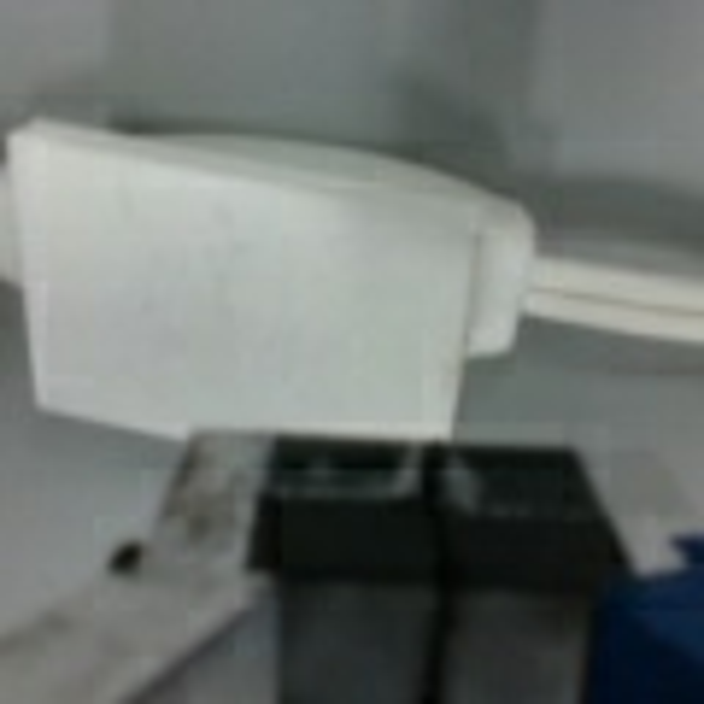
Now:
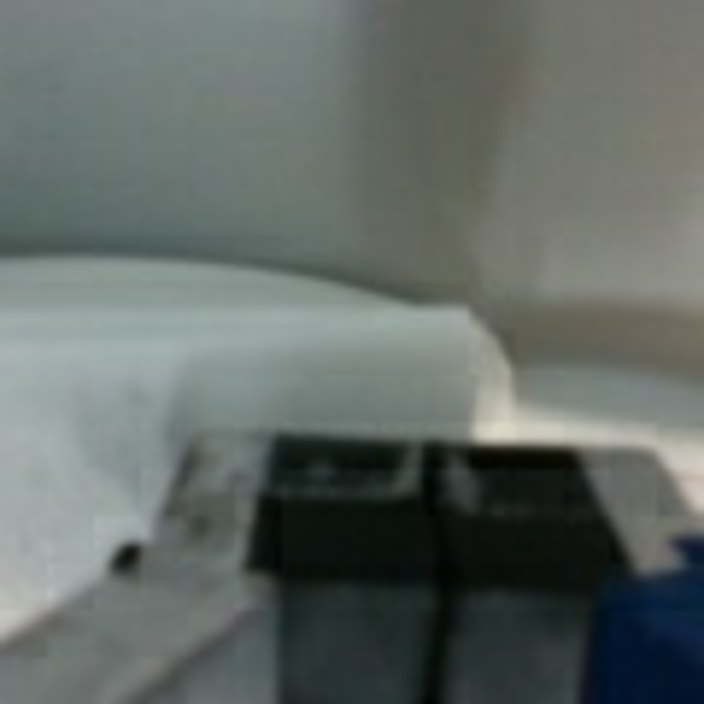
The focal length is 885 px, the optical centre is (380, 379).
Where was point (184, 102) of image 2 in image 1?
[295, 19]
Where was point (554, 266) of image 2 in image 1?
[566, 154]
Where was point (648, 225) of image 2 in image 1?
[637, 122]
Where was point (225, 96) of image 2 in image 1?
[326, 15]
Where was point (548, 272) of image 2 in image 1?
[561, 159]
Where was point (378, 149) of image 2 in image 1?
[437, 58]
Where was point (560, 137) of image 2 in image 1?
[573, 51]
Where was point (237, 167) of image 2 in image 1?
[331, 70]
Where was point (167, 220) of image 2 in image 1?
[276, 111]
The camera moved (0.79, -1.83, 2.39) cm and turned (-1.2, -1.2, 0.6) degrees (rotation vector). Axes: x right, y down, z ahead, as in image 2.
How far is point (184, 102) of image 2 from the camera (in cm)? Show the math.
In image 1: (295, 19)
Lens distortion: small
With the camera's turn undone = (295, 19) rotated by (1.2, 1.2, -0.6) degrees = (309, -1)
Parallax in x = 309 - 184 = 125 px
Pixels from centre = 309 - 380 = -71 px
Depth = (focal length * move right - pixels from centre * move ahead) / parallax = (885 * 0.79 - (-71) * 2.39) / 125 = (699.15 - (-169.69)) / 125 = 868.84 / 125 = 7.0 cm
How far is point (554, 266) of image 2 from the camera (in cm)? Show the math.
In image 1: (566, 154)
Lens distortion: small
With the camera's turn undone = (566, 154) rotated by (1.2, 1.2, -0.6) degrees = (584, 131)
Parallax in y = 131 - 266 = -135 px
Pixels from centre = 131 - 379 = -248 px
Depth = (focal length * move down - pixels from centre * move ahead) / parallax = (885 * (-1.83) - (-248) * 2.39) / (-135) = (-1619.55 - (-592.72)) / (-135) = -1026.83 / (-135) = 7.6 cm
